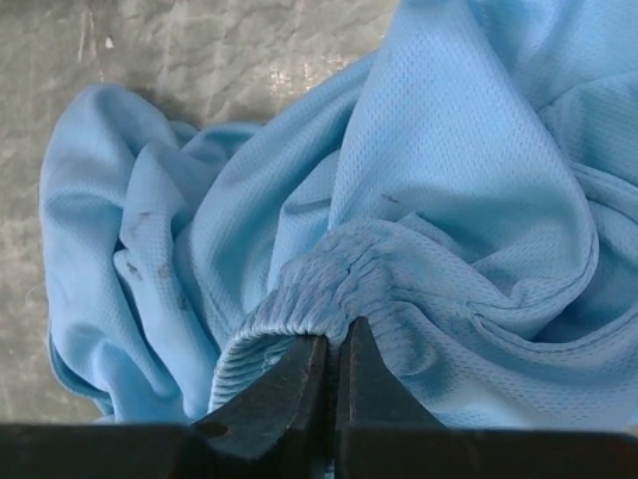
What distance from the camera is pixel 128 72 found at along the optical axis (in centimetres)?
27.1

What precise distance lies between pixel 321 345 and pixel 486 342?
0.194ft

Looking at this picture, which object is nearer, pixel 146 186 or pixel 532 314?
pixel 532 314

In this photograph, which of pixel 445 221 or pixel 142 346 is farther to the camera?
pixel 142 346

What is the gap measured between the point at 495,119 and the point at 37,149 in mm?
261

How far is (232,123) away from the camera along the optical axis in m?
0.234

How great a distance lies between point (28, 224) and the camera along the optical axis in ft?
1.093

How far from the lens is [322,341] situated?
12.0 centimetres

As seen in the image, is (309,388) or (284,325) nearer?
(309,388)

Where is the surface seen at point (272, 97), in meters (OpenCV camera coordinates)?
(-0.019, -0.060, 0.236)

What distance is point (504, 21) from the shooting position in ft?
0.537

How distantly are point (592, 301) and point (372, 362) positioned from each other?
93 millimetres

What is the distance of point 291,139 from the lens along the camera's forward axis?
7.69 inches

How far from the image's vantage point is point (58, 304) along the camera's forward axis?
23.9 centimetres

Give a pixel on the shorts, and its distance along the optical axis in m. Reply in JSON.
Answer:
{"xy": [486, 165], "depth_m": 0.158}

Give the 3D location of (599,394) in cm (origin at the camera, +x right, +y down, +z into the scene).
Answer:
(7.9, 4.3, 14.7)

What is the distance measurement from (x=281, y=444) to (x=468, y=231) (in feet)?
0.390

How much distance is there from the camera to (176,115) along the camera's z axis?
0.861 feet
